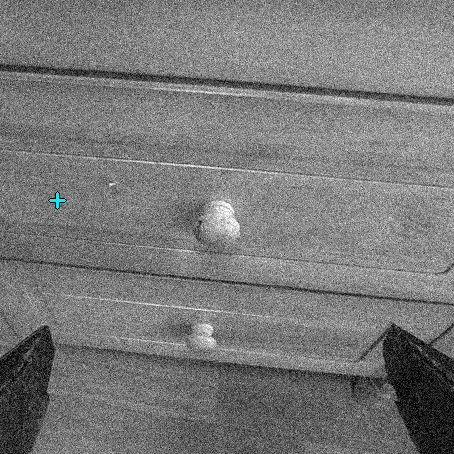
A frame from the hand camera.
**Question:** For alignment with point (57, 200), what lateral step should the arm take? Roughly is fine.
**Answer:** Roughly 79 millimetres left.

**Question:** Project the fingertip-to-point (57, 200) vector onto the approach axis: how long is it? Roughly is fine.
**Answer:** 138 millimetres forward.

